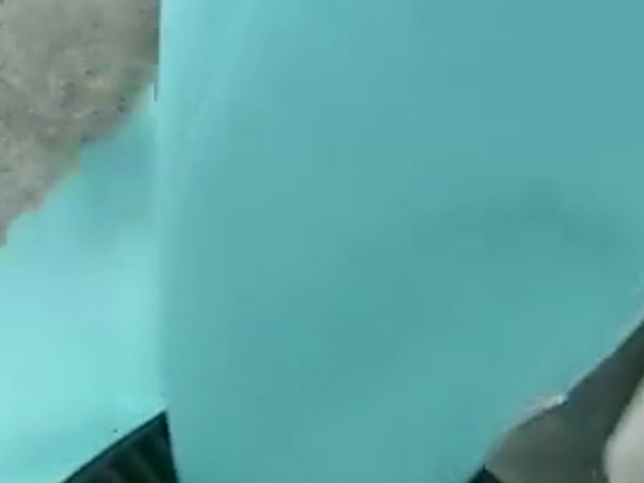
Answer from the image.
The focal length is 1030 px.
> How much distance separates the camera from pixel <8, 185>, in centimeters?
Approx. 24.5cm.
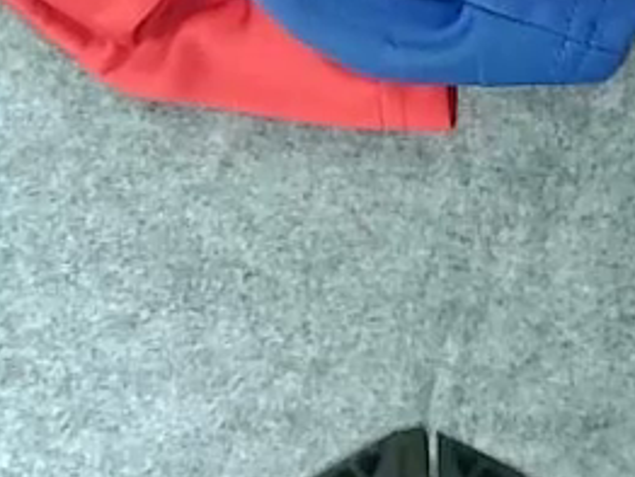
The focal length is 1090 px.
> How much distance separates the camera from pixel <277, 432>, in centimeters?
Approx. 27.3cm.
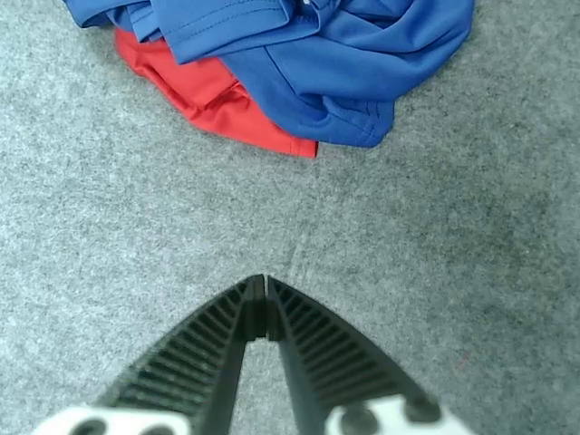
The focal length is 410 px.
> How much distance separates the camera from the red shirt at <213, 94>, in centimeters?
Approx. 26.0cm.
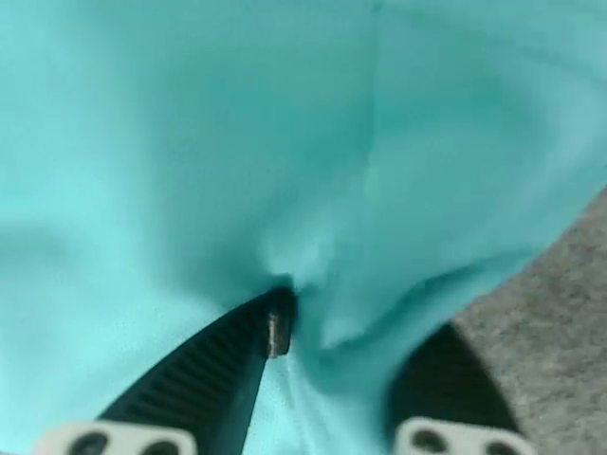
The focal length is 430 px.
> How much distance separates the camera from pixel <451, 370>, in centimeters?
Approx. 9.4cm.
